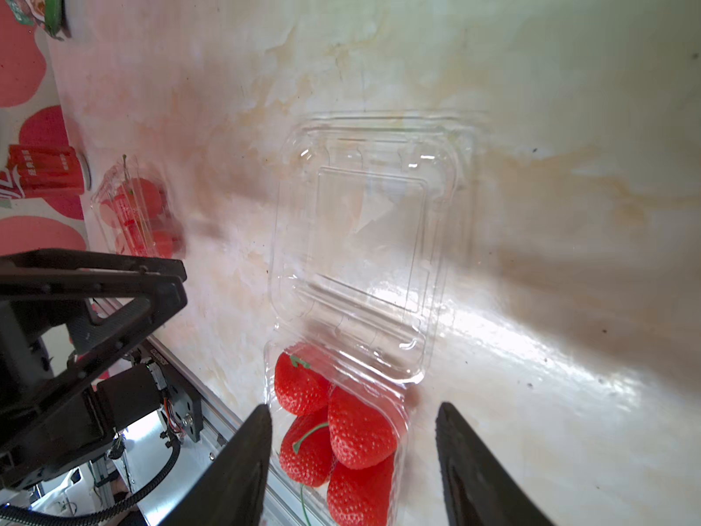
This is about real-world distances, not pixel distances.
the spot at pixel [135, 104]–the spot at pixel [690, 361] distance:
41.5 centimetres
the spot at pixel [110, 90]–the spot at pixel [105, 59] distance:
2.8 centimetres
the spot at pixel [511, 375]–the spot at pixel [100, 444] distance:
42.3 centimetres
